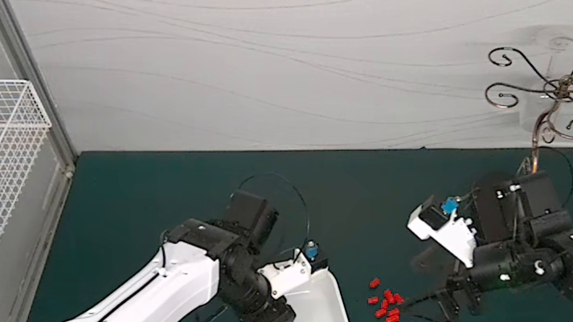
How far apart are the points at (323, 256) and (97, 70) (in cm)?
61.7
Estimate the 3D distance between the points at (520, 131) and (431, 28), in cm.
24.7
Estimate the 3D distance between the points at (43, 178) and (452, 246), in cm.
89.3
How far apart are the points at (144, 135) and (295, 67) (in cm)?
36.2
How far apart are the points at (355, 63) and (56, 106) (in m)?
0.60
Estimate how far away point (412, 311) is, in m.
0.75
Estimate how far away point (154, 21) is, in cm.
103.2
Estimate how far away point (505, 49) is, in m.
0.93
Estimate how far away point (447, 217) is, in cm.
70.7
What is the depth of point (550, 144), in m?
0.95
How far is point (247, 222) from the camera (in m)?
0.71
